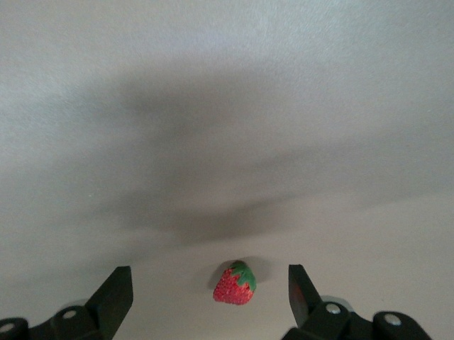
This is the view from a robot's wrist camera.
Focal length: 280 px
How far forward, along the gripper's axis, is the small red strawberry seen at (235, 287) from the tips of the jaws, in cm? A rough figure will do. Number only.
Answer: 6
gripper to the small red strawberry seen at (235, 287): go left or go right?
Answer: right
